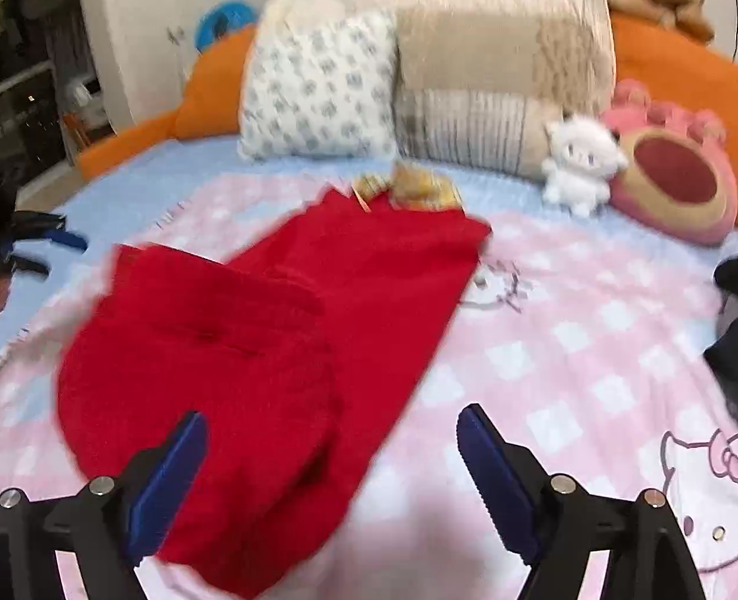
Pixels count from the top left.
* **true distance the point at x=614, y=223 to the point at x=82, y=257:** 96 centimeters.
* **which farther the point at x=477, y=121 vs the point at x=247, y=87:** The point at x=247, y=87.
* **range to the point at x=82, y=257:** 53 centimeters.
